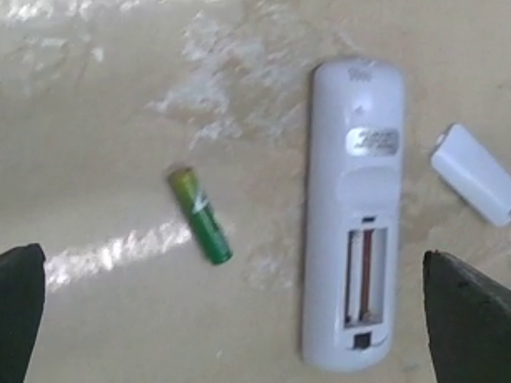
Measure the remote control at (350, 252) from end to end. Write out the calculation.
True size ≈ 14.0 cm
Edges: (345, 370), (359, 59)
Size in the image = √((359 - 345)² + (370 - 59)²) = 311 px
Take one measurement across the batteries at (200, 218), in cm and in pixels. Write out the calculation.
True size ≈ 4.5 cm
Edges: (176, 168), (222, 264)
Size in the image = √((222 - 176)² + (264 - 168)²) = 106 px
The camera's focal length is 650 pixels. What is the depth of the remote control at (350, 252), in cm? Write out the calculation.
Distance = focal length × true size / size in the image = 650 × 14.0 / 311 = 29.3 cm
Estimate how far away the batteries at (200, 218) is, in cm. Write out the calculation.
Distance = focal length × true size / size in the image = 650 × 4.5 / 106 = 27.6 cm
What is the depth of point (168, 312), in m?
0.275
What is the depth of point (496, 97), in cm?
34.4
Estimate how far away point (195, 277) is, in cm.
27.9
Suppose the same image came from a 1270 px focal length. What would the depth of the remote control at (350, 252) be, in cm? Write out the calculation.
Distance = focal length × true size / size in the image = 1270 × 14.0 / 311 = 57.2 cm
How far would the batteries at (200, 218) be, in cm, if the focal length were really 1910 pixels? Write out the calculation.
Distance = focal length × true size / size in the image = 1910 × 4.5 / 106 = 81.1 cm
